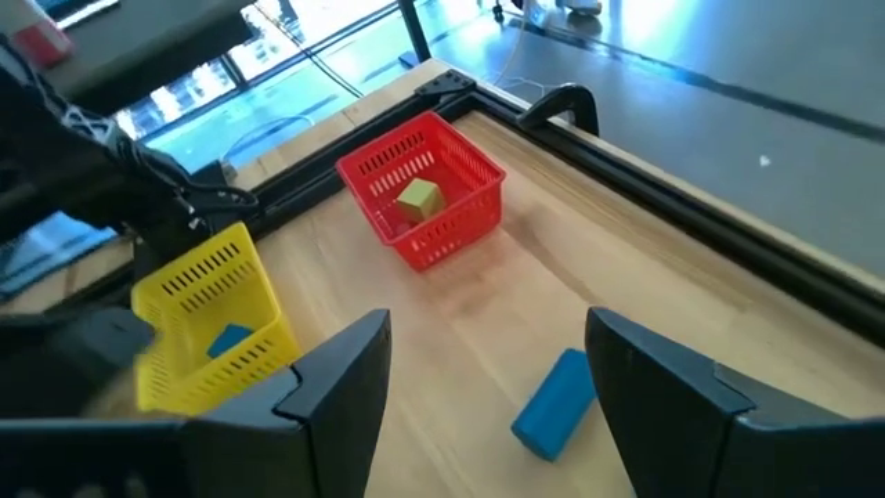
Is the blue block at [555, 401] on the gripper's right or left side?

right

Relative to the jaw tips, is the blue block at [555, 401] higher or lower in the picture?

lower

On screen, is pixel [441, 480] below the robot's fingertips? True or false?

true

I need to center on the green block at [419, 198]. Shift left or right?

left

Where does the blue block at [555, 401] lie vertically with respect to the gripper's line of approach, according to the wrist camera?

119 millimeters down

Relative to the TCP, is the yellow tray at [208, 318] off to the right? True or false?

false

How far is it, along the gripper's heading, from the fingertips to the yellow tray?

286 millimeters

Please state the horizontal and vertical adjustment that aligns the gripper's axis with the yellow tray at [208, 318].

249 millimeters left; 160 millimeters down

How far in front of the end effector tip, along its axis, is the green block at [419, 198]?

313 millimeters

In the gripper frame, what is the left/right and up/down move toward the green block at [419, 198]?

41 millimeters left; 47 millimeters down

